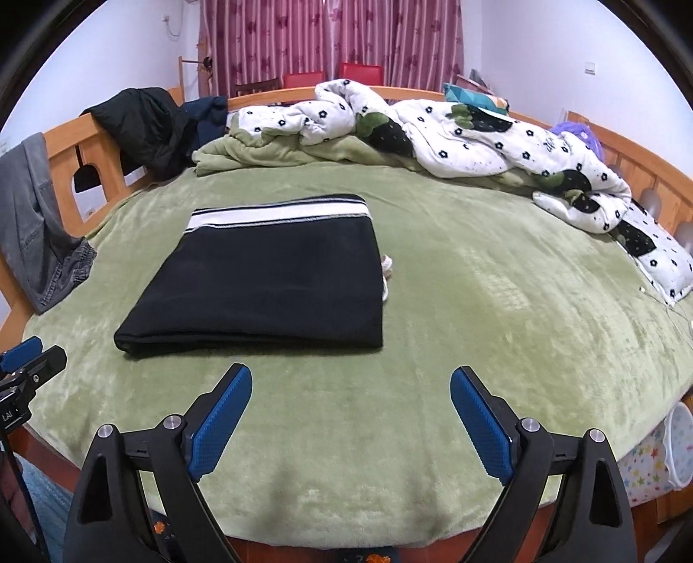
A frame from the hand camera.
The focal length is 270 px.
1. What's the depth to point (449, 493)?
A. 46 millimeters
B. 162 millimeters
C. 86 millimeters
B
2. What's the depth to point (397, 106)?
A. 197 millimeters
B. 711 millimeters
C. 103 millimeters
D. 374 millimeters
B
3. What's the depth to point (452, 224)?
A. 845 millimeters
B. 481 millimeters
B
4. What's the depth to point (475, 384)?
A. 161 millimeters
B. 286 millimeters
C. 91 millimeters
C
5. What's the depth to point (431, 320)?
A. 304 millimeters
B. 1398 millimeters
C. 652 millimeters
A
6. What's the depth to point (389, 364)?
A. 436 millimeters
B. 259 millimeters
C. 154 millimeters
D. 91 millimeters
B
